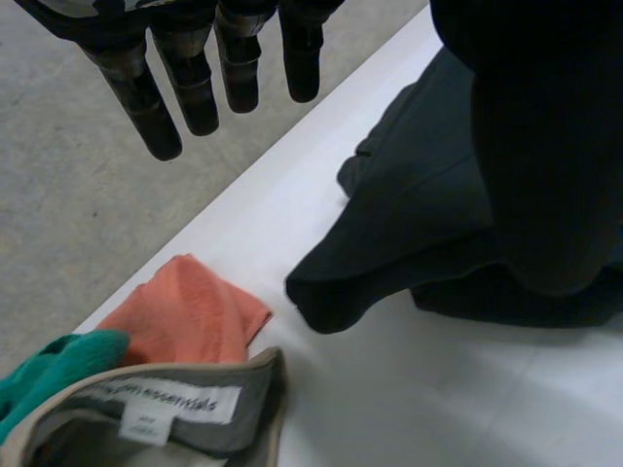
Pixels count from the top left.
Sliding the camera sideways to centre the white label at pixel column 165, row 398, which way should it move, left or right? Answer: Left.
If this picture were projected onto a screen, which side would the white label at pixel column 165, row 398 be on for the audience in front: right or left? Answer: Left.
